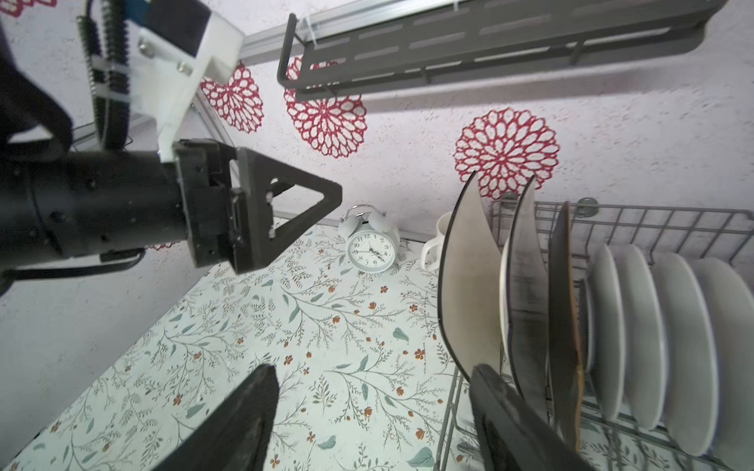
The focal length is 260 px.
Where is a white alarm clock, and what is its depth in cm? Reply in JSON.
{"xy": [370, 234], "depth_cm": 51.4}
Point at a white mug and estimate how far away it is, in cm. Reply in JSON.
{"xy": [425, 252], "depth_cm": 51.7}
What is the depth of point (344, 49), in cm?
40.4
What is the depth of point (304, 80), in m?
0.392
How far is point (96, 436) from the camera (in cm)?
45.9
